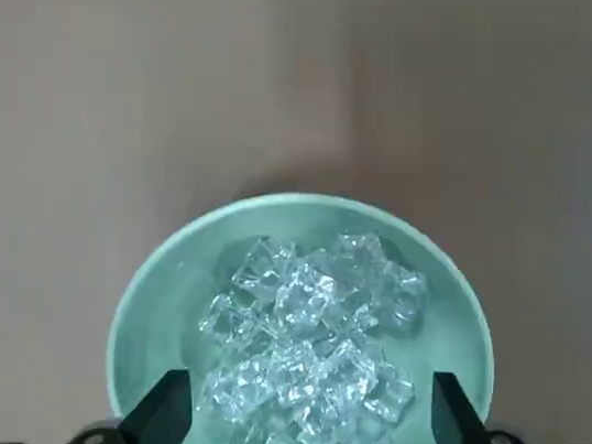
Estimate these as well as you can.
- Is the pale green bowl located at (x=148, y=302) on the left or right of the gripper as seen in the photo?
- left
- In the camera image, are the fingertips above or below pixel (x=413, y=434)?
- above
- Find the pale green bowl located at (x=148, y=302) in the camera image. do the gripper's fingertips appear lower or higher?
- lower
